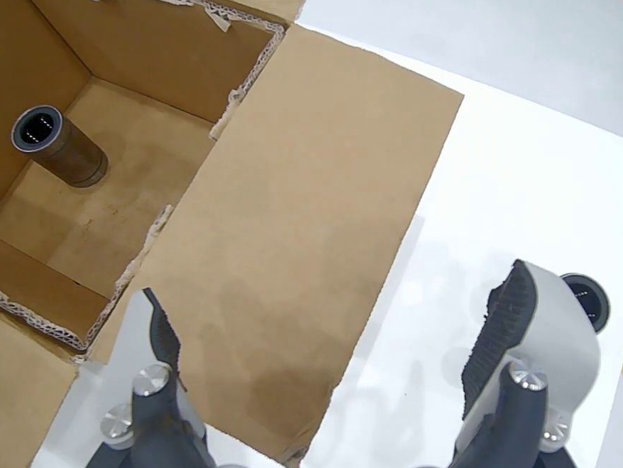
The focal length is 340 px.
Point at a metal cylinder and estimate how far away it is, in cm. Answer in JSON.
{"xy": [45, 135], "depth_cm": 31.4}
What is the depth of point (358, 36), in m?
1.211
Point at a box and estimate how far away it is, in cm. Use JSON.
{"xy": [291, 148], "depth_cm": 18.9}
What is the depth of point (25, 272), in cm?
25.7
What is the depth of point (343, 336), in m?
0.162
